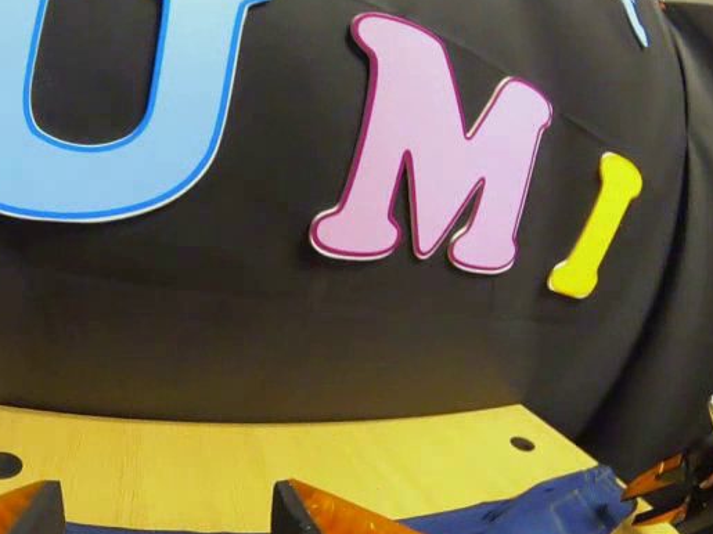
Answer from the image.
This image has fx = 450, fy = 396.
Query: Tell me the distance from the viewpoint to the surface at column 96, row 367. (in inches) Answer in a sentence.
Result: From the viewpoint of this photo, the surface at column 96, row 367 is 17.7 in away.
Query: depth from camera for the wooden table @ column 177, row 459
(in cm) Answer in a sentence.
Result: The camera sees the wooden table @ column 177, row 459 at a depth of 48.7 cm.
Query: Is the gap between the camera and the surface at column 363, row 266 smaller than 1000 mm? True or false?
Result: true
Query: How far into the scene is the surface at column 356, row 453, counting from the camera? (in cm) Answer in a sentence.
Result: The surface at column 356, row 453 lies at roughly 62.1 cm from the camera.
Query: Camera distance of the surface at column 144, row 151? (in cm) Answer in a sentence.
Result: From the viewpoint of this photo, the surface at column 144, row 151 is 34.5 cm away.
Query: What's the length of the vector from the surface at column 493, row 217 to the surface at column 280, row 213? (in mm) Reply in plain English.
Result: Straight-line distance, the surface at column 493, row 217 to the surface at column 280, row 213: 306 mm.
